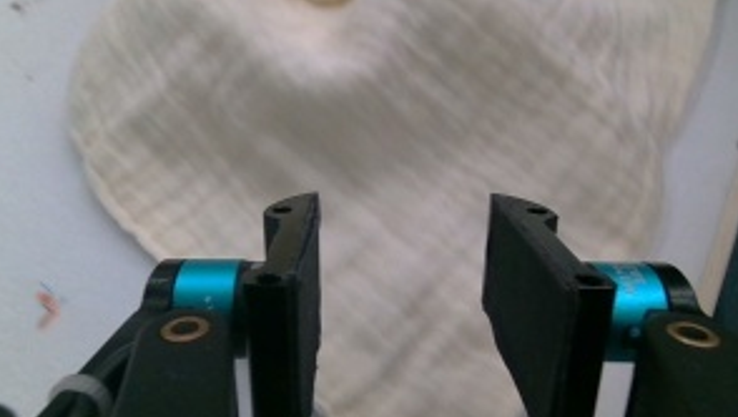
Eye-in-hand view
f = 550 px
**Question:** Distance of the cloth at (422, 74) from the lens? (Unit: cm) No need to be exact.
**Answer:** Approx. 17 centimeters

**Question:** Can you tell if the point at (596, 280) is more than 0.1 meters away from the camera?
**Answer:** No

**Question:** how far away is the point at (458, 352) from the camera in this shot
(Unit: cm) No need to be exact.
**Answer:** Approx. 14 centimeters

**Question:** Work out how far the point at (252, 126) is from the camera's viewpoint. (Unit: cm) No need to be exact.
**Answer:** Approx. 17 centimeters

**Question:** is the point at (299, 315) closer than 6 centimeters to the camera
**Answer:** No

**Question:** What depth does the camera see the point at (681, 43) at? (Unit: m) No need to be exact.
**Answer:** Approx. 0.22 meters

